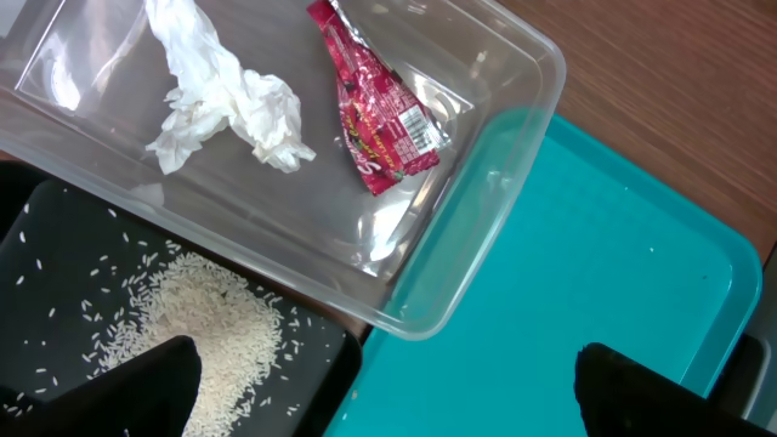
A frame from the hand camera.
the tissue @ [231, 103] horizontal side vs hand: left
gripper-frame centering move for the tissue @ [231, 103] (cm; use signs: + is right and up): -9.9, 2.9
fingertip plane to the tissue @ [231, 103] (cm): 18.1
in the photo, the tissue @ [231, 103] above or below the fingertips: above
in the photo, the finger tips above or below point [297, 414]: above
